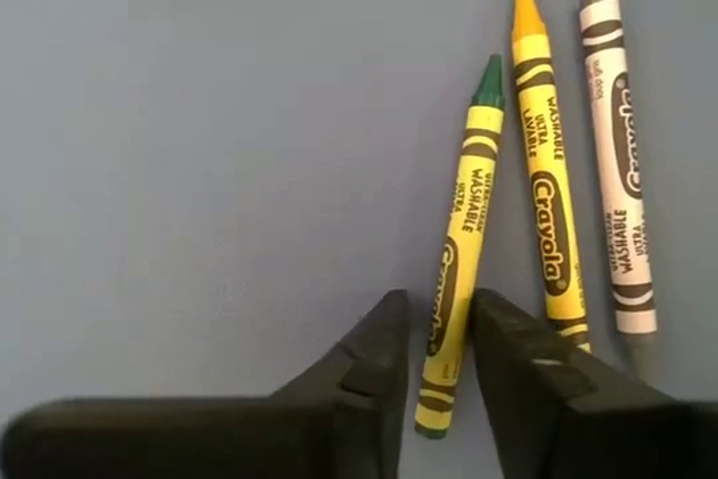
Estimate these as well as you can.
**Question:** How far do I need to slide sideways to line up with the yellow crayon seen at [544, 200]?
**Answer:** right: 22 mm

